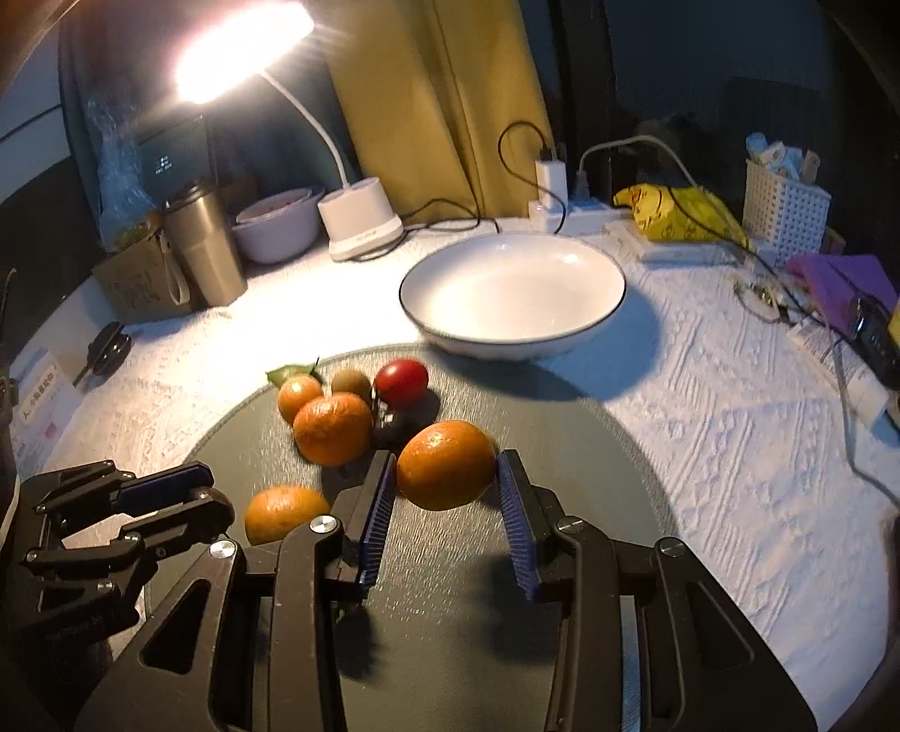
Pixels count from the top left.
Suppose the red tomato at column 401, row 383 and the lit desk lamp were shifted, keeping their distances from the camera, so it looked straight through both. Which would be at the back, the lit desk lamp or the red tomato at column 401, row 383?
the lit desk lamp
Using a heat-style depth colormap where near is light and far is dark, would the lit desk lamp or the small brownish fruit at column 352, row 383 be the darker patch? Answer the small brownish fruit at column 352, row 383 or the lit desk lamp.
the lit desk lamp
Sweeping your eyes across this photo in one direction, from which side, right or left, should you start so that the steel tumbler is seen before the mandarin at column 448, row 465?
left
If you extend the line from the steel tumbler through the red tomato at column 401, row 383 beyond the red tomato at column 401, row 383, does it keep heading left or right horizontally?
right
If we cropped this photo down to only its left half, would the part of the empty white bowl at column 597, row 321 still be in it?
no
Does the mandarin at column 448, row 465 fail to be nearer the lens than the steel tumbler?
no
